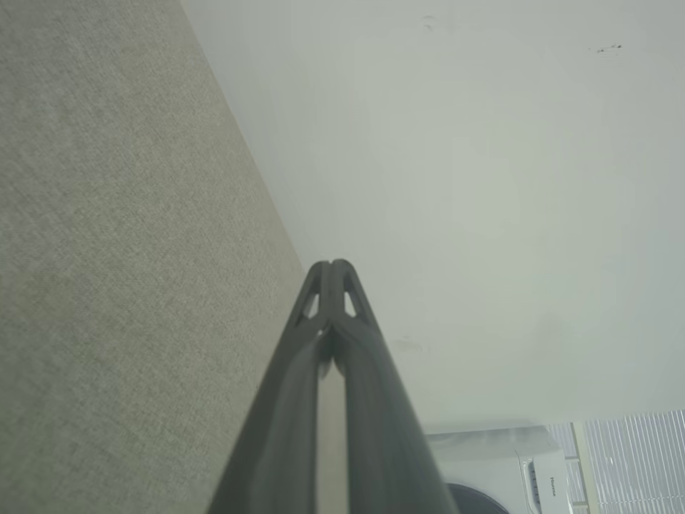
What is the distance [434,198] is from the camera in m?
0.64

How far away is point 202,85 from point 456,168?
444 millimetres

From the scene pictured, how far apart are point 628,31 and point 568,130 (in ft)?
0.49

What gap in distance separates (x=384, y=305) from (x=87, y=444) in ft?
2.28

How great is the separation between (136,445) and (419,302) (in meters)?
0.69

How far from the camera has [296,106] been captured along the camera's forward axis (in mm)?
563

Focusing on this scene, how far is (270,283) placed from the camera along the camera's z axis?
13.63 inches

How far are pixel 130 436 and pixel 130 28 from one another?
9.38 inches

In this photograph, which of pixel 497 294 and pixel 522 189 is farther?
pixel 497 294

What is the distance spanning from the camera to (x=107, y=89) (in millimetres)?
187

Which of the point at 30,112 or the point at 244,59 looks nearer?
the point at 30,112

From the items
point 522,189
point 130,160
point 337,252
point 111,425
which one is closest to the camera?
point 111,425

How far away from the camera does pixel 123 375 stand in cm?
17.1

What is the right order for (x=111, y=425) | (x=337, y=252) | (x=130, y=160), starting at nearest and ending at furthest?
(x=111, y=425) → (x=130, y=160) → (x=337, y=252)

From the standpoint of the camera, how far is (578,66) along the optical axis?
0.49 metres

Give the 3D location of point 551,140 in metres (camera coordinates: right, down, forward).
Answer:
(0.346, -0.193, 0.560)

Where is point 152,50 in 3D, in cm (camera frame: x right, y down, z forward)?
(-13.0, -14.1, 23.1)

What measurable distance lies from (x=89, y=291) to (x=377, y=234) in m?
0.58

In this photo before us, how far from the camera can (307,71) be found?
1.739ft

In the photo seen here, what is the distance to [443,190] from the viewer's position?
631 millimetres

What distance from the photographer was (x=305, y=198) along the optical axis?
26.15 inches

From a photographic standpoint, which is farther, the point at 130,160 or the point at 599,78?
the point at 599,78

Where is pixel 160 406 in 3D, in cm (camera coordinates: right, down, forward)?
(-9.8, 8.0, 19.0)
